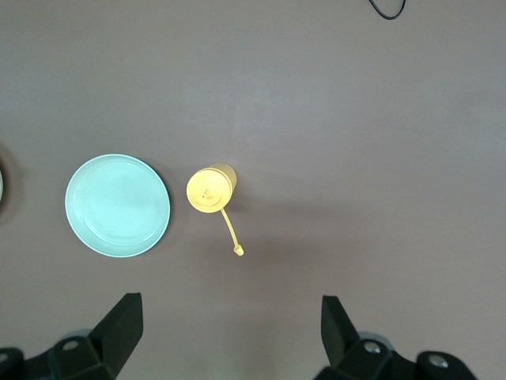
1. lateral offset of the yellow squeeze bottle at (211, 189) from the gripper fingers (centimeters)? No need to be exact.
5 cm left
2. I need the approach-axis distance from the fingertips to the yellow squeeze bottle at (211, 189). In centimeters, please. No need to be exact.
~26 cm
